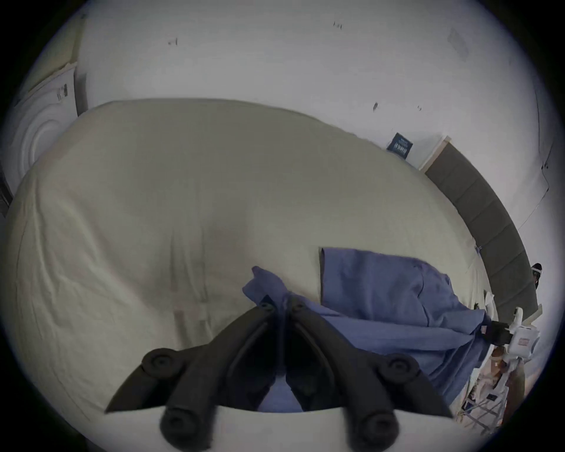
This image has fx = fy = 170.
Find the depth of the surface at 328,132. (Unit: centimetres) 54.3 cm
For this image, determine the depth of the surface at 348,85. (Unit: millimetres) 536 mm
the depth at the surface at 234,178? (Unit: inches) 9.5 in
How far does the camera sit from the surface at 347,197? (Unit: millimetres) 305 mm
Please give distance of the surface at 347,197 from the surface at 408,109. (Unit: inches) 33.7 in
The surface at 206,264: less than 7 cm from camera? no
